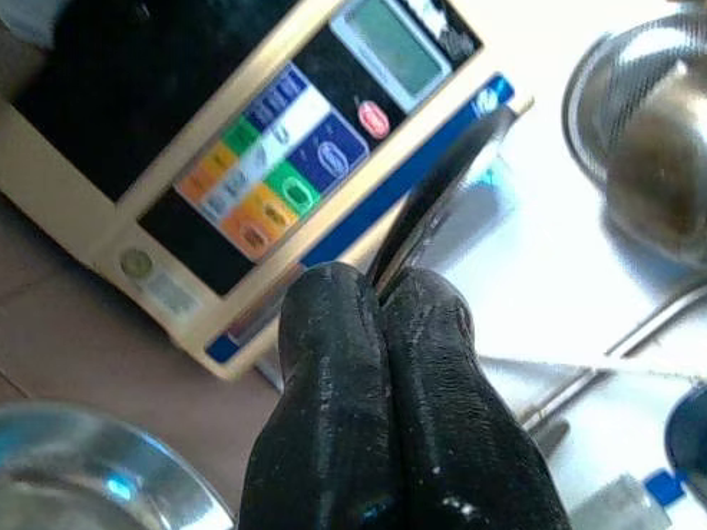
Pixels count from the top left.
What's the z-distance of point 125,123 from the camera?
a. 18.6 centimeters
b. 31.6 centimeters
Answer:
b.
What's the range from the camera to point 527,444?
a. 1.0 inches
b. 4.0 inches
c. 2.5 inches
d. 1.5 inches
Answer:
c.
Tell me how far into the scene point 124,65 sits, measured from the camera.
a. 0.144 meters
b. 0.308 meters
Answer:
b.
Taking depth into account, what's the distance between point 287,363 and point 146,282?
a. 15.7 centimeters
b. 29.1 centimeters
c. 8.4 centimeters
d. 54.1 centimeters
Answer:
b.
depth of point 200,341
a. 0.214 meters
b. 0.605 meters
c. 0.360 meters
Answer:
c.
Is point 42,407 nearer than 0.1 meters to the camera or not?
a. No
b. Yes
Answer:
a.
